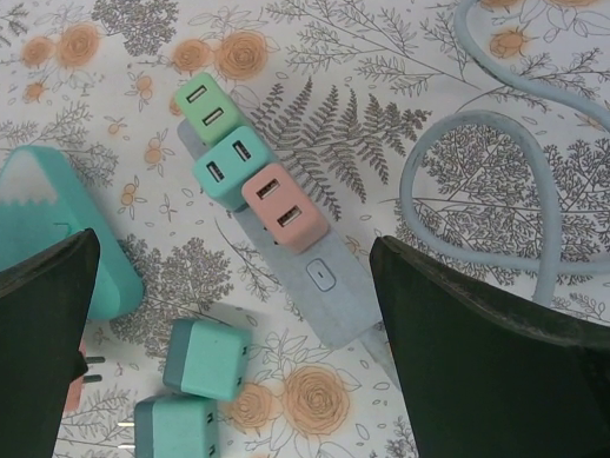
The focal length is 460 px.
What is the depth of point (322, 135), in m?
0.311
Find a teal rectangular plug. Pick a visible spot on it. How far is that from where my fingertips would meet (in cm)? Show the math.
Where the fingertips would meet: at (233, 245), depth ≈ 14.9 cm
Teal rectangular plug: at (240, 154), depth ≈ 24.7 cm
Forward = object depth - fingertip depth = 24.7 - 14.9 = 9.8 cm
Right of the fingertips ≈ 0.3 cm
Down from the fingertips ≈ -3.5 cm
Distance = √(forward² + right² + down²) = √(9.8² + 0.3² + (-3.5)²) = 10.4 cm
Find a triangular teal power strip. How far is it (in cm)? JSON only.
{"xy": [39, 204], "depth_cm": 31.1}
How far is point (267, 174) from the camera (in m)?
0.239
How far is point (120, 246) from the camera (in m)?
0.336
